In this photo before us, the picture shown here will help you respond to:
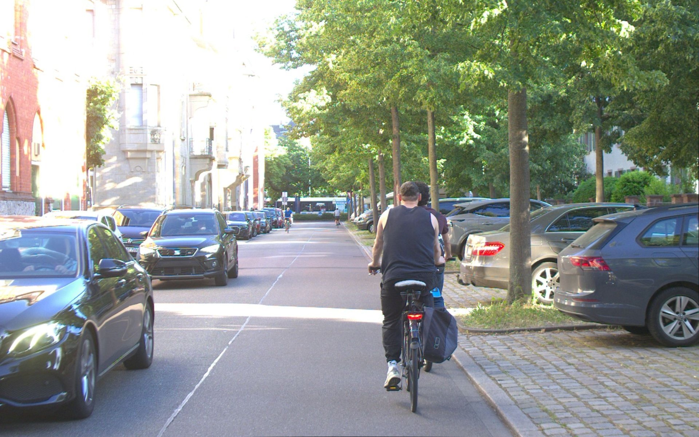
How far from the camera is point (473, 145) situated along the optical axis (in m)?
59.0

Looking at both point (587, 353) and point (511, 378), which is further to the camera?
point (587, 353)

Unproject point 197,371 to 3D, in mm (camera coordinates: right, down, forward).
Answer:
(-1410, 1470, 11746)

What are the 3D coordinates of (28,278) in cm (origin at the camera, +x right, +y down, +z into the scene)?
(-255, 51, 998)

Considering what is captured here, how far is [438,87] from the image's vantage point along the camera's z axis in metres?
28.2

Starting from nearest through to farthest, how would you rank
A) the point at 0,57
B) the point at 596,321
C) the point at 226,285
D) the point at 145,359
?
1. the point at 145,359
2. the point at 596,321
3. the point at 226,285
4. the point at 0,57

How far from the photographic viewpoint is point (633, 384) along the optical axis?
10238 mm

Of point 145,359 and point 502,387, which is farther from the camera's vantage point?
point 145,359

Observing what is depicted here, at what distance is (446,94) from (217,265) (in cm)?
591

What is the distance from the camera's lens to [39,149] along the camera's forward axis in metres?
33.2

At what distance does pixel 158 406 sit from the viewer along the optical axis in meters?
9.75

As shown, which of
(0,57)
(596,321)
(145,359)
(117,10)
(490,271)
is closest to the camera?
(145,359)

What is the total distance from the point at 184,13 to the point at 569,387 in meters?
57.0

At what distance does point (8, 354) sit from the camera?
8.55 meters

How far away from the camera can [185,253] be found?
960 inches

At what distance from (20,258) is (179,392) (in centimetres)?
264

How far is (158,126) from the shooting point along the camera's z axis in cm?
5864

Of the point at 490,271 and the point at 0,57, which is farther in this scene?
the point at 0,57

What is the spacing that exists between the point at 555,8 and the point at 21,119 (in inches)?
798

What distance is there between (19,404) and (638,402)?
178 inches

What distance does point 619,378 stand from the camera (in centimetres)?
1079

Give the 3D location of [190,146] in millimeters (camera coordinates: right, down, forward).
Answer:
(-8264, -3532, 65777)

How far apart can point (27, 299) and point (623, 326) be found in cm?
624
